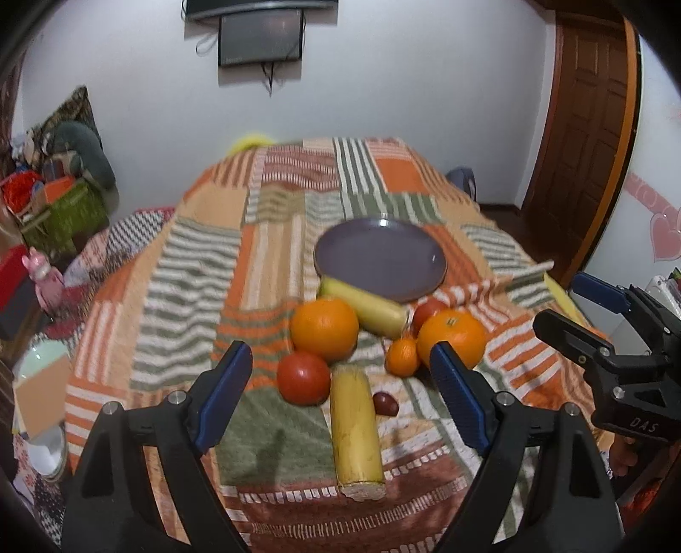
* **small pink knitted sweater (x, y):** Not found.
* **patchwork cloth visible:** Y.
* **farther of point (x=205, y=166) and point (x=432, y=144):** Point (x=432, y=144).
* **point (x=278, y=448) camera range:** 0.17 meters.
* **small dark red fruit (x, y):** (x=385, y=403)
